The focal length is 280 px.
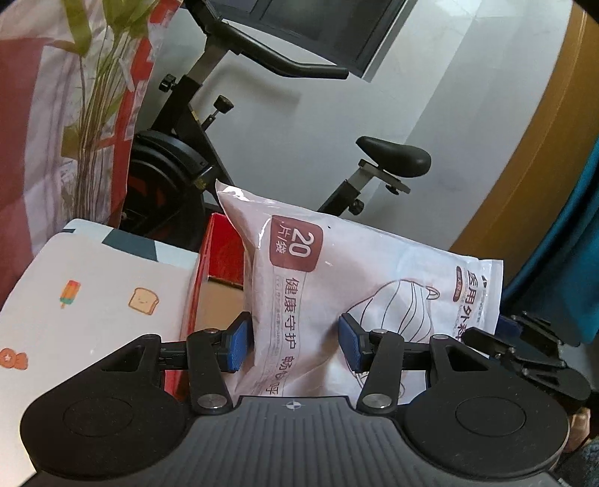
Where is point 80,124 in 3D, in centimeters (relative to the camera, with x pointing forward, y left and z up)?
(30.6, 33.7, 19.9)

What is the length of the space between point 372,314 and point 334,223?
0.053 m

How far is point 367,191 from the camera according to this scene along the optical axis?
3.864 feet

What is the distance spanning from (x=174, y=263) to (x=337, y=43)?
3.489 feet

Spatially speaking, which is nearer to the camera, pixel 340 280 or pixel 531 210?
pixel 340 280

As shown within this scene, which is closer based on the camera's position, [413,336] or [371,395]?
[371,395]

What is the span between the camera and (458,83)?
793mm

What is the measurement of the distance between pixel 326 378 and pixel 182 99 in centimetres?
75.4

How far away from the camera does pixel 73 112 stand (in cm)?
27.2

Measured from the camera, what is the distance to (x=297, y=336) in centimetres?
12.6

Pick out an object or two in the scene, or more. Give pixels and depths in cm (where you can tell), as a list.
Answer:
- wooden door (532, 157)
- open red cardboard box (221, 259): 42.1 cm

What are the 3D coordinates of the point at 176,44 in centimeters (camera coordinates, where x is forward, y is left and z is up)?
(72.4, 42.4, 73.4)

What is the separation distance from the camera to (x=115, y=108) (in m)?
0.399

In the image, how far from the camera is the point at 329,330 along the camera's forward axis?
0.133 meters

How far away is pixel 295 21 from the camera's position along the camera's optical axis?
838 mm

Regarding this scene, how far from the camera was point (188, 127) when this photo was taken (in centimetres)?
67.6

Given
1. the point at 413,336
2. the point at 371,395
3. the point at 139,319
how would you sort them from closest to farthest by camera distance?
1. the point at 371,395
2. the point at 413,336
3. the point at 139,319

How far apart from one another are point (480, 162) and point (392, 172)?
283 mm
